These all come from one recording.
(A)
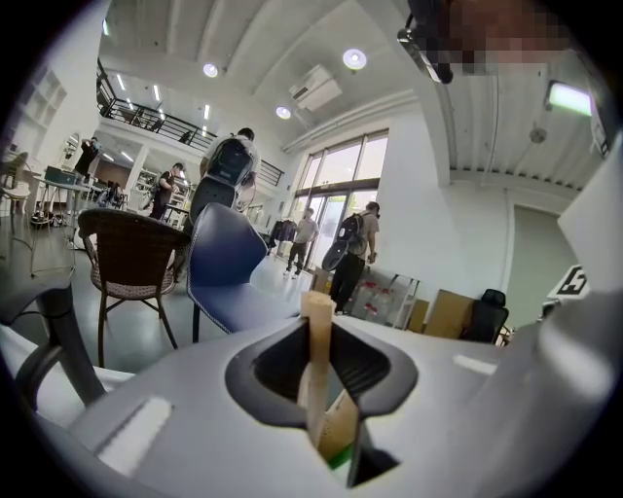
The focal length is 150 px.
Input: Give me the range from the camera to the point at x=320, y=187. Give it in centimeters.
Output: Depth: 426 centimeters.
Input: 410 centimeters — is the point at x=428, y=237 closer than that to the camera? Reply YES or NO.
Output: YES
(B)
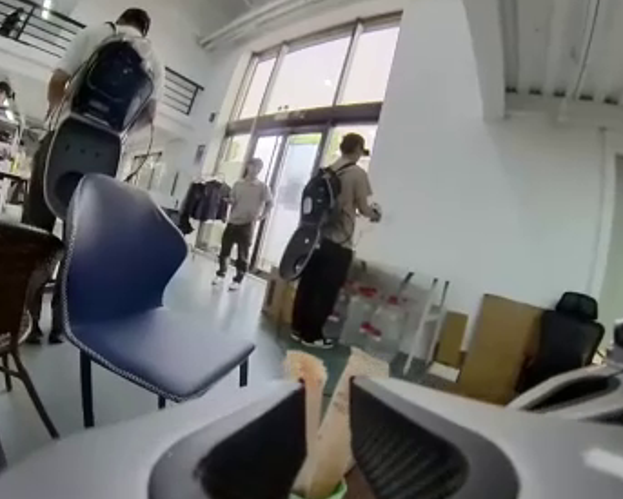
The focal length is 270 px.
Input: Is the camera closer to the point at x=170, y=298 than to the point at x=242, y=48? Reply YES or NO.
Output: YES
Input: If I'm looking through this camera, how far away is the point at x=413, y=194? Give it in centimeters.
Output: It's roughly 259 centimeters from the lens.
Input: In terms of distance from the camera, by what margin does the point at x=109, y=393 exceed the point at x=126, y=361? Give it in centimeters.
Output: 39 centimeters behind.
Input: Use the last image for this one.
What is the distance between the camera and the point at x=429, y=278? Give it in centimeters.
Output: 196 centimeters from the camera.
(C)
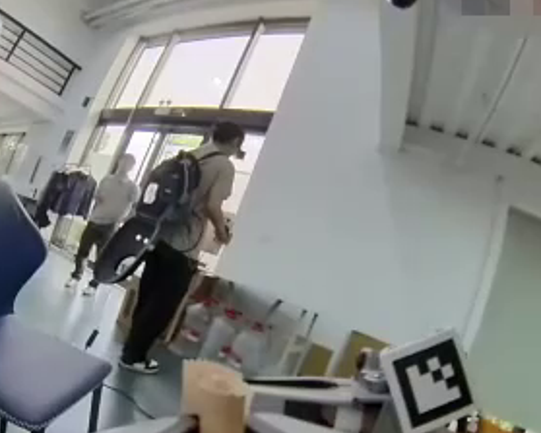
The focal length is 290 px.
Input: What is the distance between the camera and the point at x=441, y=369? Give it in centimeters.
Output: Maybe 18 centimeters.
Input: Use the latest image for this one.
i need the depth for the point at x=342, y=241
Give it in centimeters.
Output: Roughly 264 centimeters from the viewpoint.
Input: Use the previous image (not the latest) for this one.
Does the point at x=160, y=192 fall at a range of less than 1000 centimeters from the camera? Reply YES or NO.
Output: YES
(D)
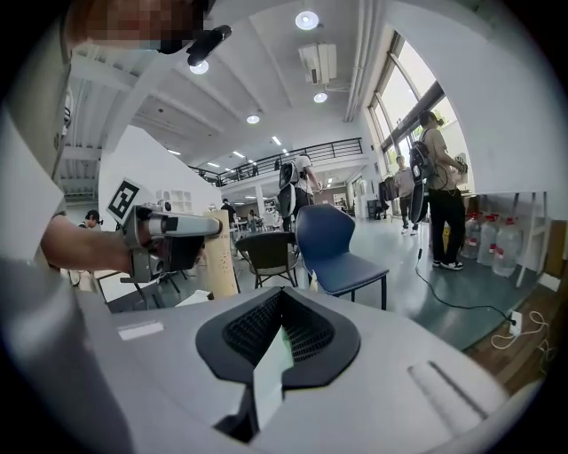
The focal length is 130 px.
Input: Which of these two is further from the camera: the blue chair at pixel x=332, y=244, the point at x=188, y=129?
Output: The point at x=188, y=129 is further.
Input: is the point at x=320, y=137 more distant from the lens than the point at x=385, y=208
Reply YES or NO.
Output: YES
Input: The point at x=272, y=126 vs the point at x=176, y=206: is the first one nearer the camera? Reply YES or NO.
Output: NO
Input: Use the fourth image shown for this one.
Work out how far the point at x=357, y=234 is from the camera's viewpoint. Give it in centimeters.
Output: It's 304 centimeters away.
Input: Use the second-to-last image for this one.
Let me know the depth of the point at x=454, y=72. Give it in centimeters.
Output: Depth: 197 centimeters.
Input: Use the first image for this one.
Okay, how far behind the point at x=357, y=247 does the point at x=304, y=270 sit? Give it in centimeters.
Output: Depth difference is 228 centimeters.
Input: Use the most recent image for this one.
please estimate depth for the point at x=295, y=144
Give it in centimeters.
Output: I'd estimate 559 centimeters.
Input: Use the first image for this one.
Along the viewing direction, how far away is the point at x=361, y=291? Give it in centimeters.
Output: Depth: 203 centimeters.
